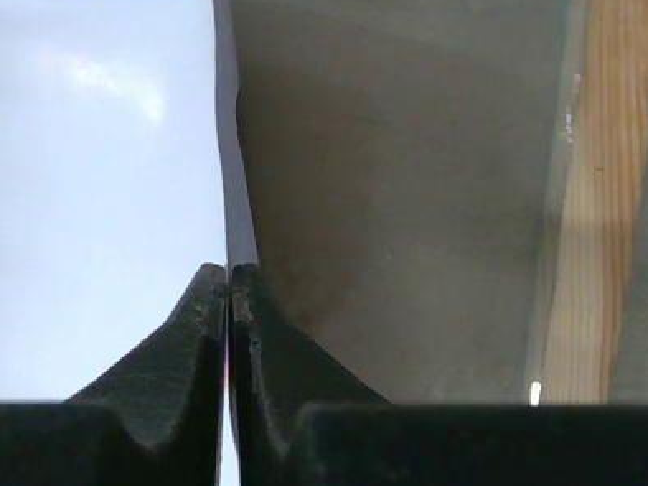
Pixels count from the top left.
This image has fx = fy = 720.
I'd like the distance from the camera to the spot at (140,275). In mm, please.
Its depth is about 237 mm.
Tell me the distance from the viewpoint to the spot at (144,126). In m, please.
0.226 m from the camera.
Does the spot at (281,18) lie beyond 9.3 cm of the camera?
yes
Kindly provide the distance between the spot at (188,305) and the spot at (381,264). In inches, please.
Roughly 3.9 in in a straight line.
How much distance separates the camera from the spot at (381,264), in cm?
20.6 cm, roughly.
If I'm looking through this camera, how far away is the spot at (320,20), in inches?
Close to 7.9 in.
